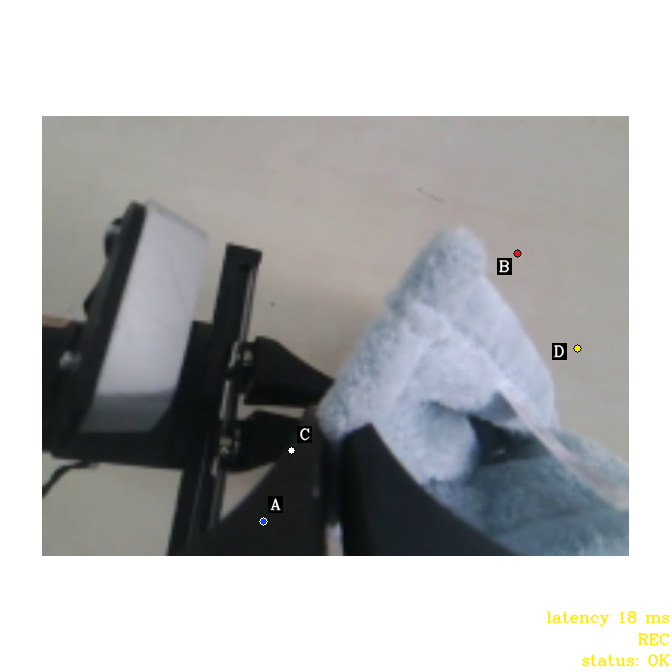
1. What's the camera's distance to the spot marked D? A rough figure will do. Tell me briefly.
Roughly 0.30 m.
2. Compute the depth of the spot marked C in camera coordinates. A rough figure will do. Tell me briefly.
Roughly 0.09 m.
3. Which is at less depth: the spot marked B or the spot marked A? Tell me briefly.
That's the spot marked A.
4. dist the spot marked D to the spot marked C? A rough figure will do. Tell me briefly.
Approximately 0.27 m.
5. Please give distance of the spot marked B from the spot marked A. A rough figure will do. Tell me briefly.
I get 0.31 m.
